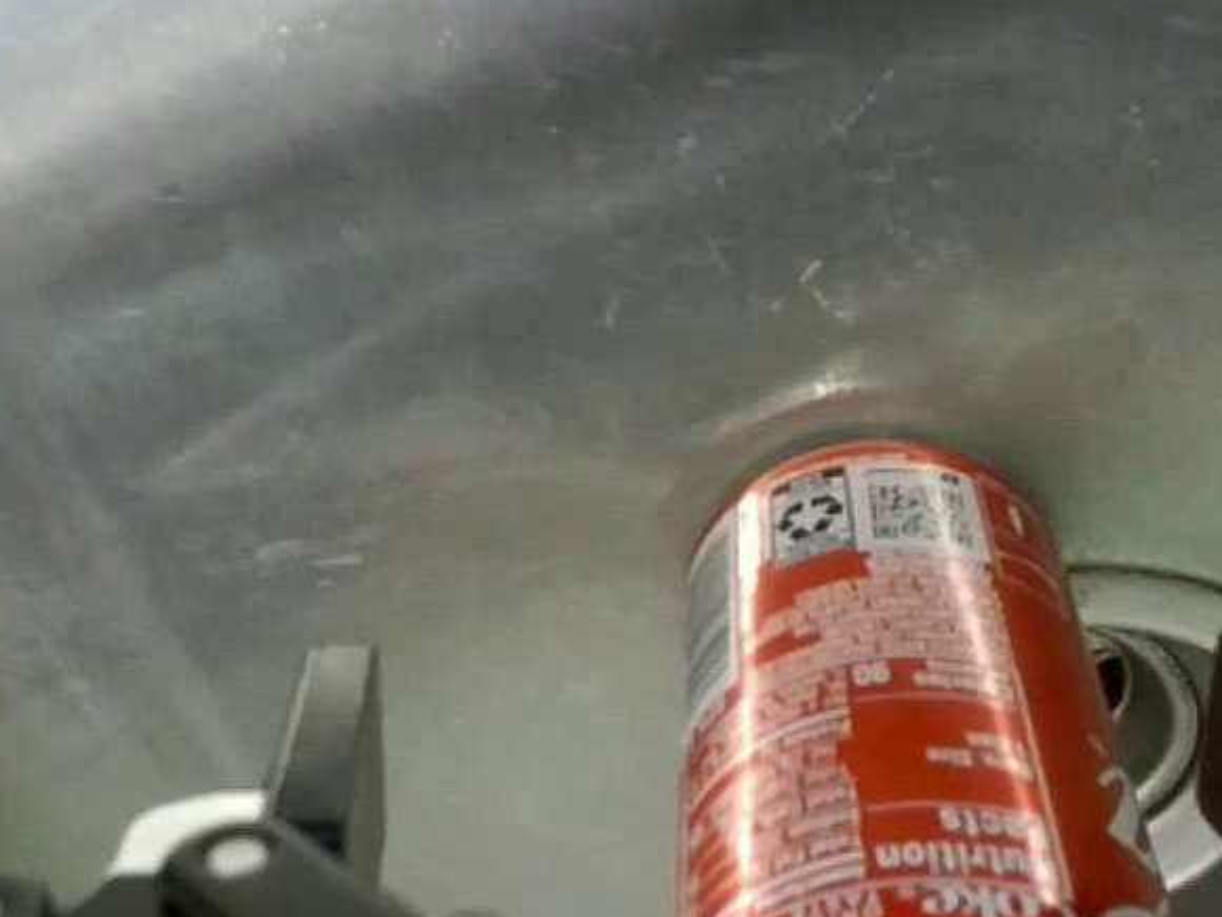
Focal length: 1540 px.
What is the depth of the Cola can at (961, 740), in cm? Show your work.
Actual span ~ 4.8 cm
Edge pixels: (686, 751), (1113, 735)
Apparent span = sqrt((1113 - 686)**2 + (751 - 735)**2) = 427 px
Distance from the camera = focal length * actual span / apparent span = 1540 * 4.8 / 427 = 17.3 cm
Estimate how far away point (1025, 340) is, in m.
0.214
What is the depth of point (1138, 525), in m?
0.225
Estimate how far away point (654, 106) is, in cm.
20.3
